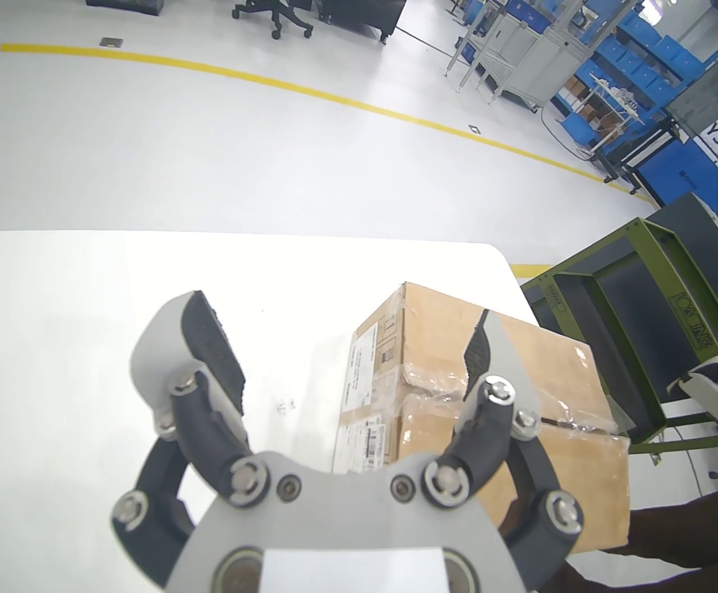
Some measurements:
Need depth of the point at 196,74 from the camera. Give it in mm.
1511 millimetres
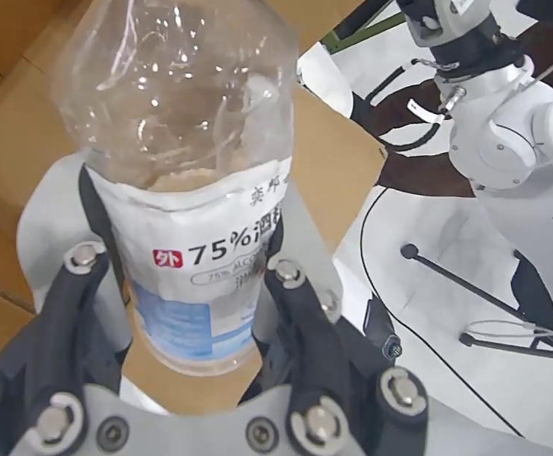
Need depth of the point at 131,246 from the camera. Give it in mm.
100 millimetres
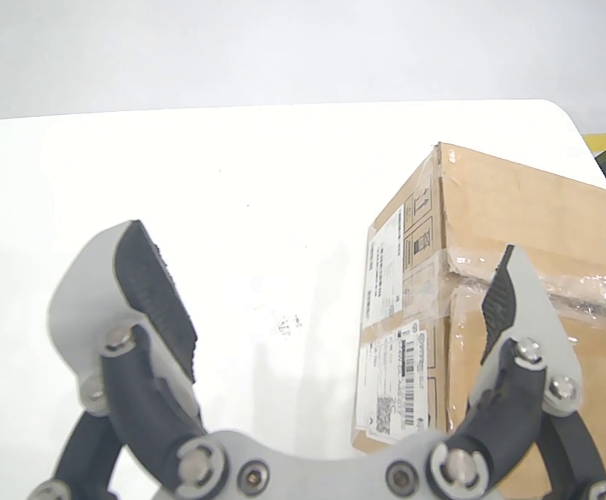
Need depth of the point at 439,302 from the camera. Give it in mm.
224 millimetres
